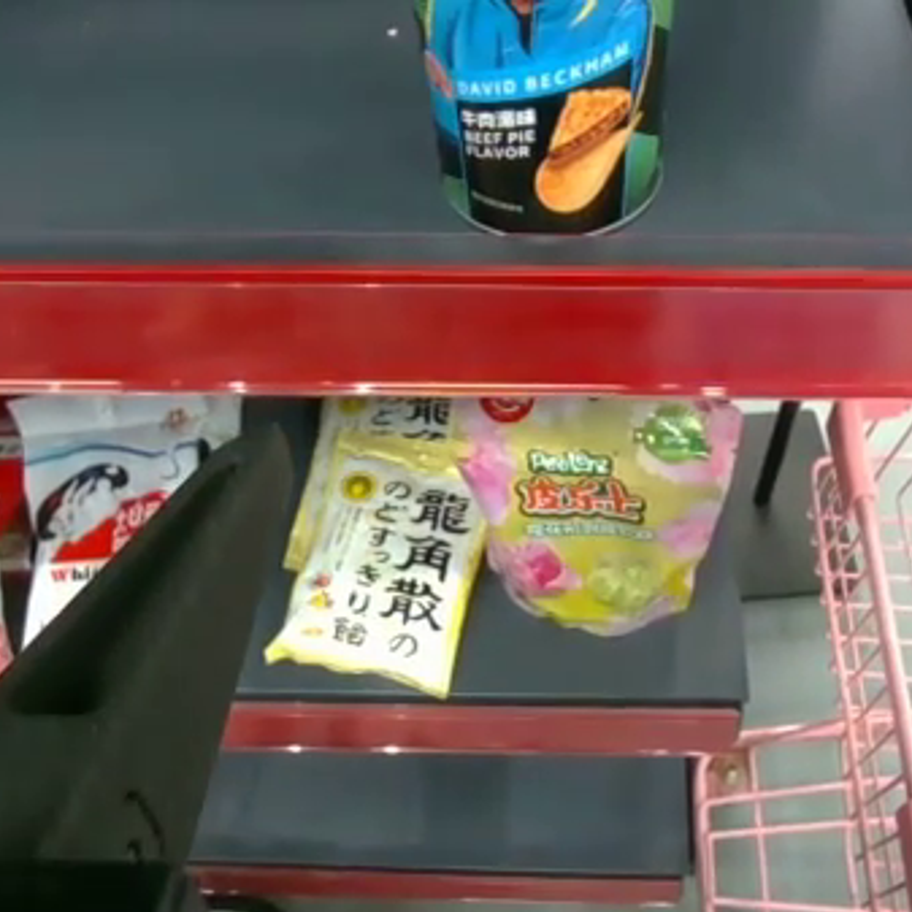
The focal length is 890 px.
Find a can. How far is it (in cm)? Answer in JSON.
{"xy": [545, 66], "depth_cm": 19.8}
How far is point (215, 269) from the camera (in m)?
0.246
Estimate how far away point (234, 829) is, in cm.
97.1
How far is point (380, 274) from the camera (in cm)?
24.3
